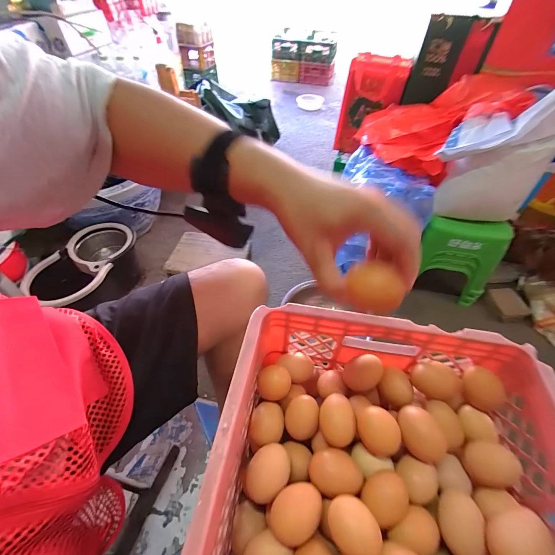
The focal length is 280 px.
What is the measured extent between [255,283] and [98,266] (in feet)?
2.62

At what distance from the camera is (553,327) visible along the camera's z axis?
1.07 m

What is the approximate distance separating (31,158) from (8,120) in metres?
0.03

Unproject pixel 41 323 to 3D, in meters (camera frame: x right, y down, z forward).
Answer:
(-0.277, 0.054, 0.335)

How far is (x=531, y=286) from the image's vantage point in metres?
1.16

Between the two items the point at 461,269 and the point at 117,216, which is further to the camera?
the point at 117,216

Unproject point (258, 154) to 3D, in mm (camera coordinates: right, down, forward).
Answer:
(-16, -105, 243)

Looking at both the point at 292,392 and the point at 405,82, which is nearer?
the point at 292,392

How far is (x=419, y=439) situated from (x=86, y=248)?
4.355 ft

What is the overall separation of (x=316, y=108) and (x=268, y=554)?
249.5 centimetres

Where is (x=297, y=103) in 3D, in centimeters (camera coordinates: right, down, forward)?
(16.1, -136.9, 224.4)

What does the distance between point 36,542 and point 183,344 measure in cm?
24.4

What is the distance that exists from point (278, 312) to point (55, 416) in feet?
0.85

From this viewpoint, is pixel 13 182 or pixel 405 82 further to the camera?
pixel 405 82

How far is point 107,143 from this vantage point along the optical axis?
26.7cm

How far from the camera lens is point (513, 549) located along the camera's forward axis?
251 millimetres

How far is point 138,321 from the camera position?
0.44 m

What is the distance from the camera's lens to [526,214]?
46.57 inches

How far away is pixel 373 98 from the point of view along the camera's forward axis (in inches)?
42.82

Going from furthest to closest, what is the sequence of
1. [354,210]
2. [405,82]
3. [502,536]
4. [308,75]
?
1. [308,75]
2. [405,82]
3. [502,536]
4. [354,210]

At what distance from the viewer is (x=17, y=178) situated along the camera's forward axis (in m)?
0.22

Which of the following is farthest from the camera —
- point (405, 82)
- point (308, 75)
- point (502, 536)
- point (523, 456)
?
point (308, 75)

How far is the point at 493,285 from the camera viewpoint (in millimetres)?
1213
